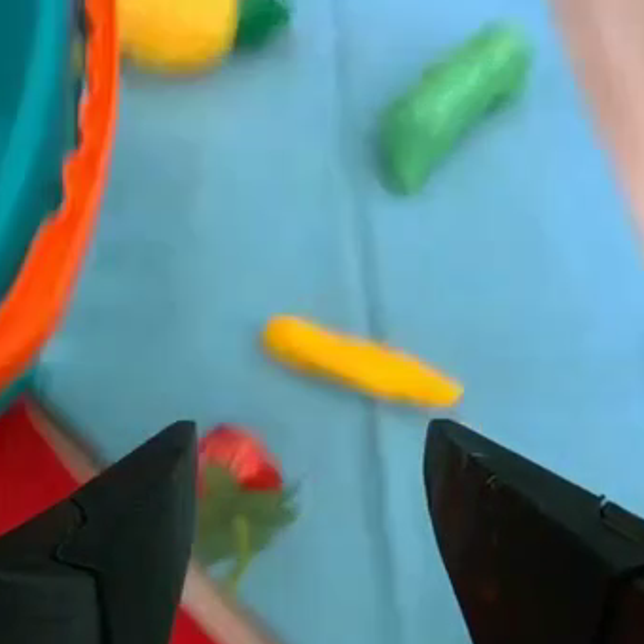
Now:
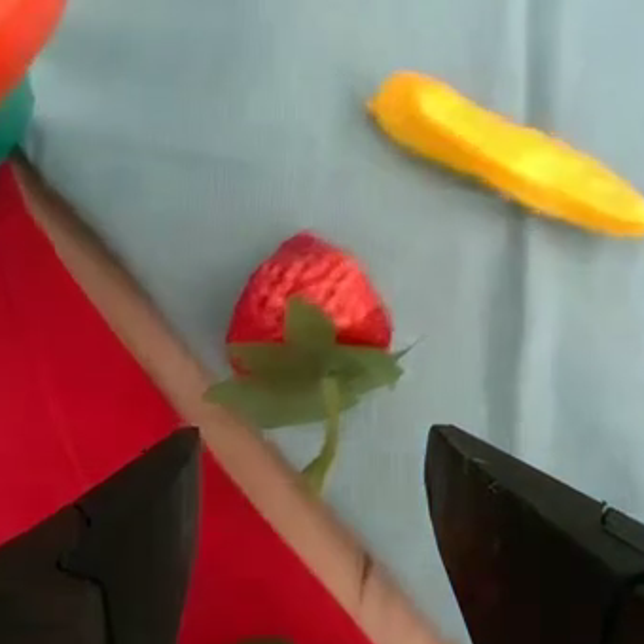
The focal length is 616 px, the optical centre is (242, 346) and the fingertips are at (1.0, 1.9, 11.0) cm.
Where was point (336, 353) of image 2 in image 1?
[238, 493]
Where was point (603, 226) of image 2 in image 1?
[420, 400]
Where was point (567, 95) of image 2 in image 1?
[393, 318]
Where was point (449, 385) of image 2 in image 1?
[338, 516]
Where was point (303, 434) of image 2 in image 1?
[229, 563]
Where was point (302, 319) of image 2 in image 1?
[213, 474]
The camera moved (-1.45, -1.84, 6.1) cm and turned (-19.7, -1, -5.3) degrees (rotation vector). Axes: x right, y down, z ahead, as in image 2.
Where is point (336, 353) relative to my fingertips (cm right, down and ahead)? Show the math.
Same point in image 1: (238, 493)
Lens distortion: small
With the camera's turn undone = (238, 493) rotated by (19.7, 1, 5.3) degrees = (245, 278)
Parallax in x = 245 − 336 = -91 px
Pixels from centre = 245 − 242 = 3 px
Depth = (focal length × move right − pixels from centre × move ahead) ÷ parallax = (616 × (-1.45) − 3 × 6.1) ÷ (-91) = (-893.2 − 18.3) ÷ (-91) = -911.5 ÷ (-91) = 10.0 cm
Right of the camera = (x − centre x) × depth ÷ focal length = (336 − 242) × 10.0 ÷ 616 = 1.5 cm
Down from the camera = (y − centre y) × depth ÷ focal length = (353 − 346) × 10.0 ÷ 616 = 0.1 cm
From the fingertips = (right, down, depth) − fingertips = (1.5, 0.1, 10.0) − (1.0, 1.9, 11.0) = (0.5, -1.8, -1.0) cm
Would closing now pinch that exact spot? no
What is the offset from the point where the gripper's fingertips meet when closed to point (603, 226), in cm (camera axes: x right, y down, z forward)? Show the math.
Same point in image 1: (420, 400)
Lens distortion: small
With the camera's turn undone = (420, 400) rotated by (19.7, 1, 5.3) degrees = (441, 202)
Parallax in x = 441 − 603 = -162 px
Pixels from centre = 441 − 242 = 199 px
Depth = (focal length × move right − pixels from centre × move ahead) ÷ parallax = (616 × (-1.45) − 199 × 6.1) ÷ (-162) = (-893.2 − 1213.9) ÷ (-162) = -2107.1 ÷ (-162) = 13.0 cm
Right of the camera = (x − centre x) × depth ÷ focal length = (603 − 242) × 13.0 ÷ 616 = 7.6 cm
Down from the camera = (y − centre y) × depth ÷ focal length = (226 − 346) × 13.0 ÷ 616 = -2.5 cm
From the fingertips = (right, down, depth) − fingertips = (7.6, -2.5, 13.0) − (1.0, 1.9, 11.0) = (6.6, -4.4, 2.0) cm
Would closing now pinch that exact spot? no
